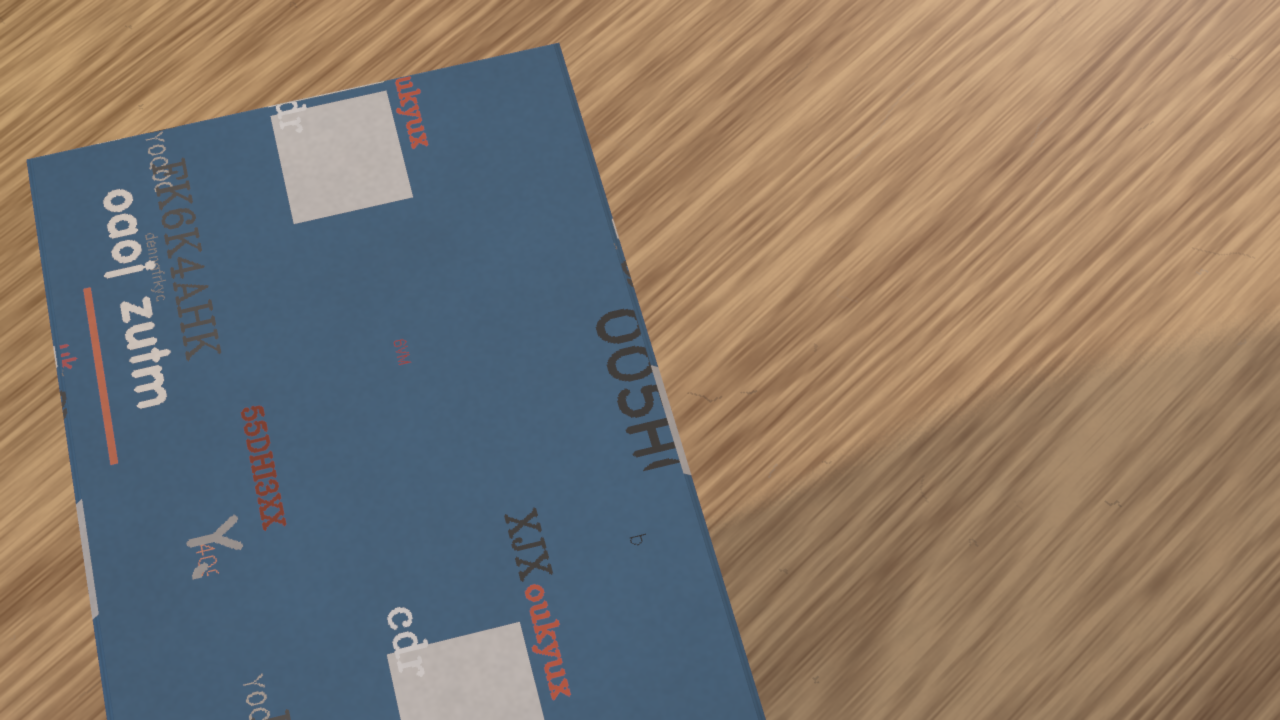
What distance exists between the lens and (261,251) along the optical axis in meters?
0.24

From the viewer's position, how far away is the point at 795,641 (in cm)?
40.0

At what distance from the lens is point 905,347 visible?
43.0 cm

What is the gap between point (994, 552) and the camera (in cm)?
40.8

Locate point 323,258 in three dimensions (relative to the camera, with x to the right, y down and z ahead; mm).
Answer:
(-33, -11, 243)

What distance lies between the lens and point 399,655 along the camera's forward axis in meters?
0.22

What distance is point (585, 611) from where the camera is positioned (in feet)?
0.72

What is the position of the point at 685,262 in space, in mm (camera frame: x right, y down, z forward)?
(9, -19, 442)

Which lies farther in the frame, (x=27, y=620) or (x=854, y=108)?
(x=854, y=108)

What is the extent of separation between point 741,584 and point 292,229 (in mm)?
178

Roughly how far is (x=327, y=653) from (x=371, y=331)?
3.6 cm

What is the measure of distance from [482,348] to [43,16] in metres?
0.27

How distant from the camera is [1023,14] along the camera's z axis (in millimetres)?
471

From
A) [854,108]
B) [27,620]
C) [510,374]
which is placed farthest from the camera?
[854,108]

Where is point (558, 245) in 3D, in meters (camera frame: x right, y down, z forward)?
(-0.009, -0.012, 0.243)

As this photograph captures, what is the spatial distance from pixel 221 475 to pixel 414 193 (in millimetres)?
38

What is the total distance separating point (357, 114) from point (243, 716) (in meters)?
0.07

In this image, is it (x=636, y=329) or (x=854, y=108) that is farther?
(x=854, y=108)

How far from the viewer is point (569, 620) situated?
22.0 cm

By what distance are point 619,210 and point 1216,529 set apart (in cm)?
12.8

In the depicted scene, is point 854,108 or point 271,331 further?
point 854,108

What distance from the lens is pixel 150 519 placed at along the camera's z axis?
0.23 m

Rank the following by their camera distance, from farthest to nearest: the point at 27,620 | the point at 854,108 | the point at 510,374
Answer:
the point at 854,108, the point at 27,620, the point at 510,374
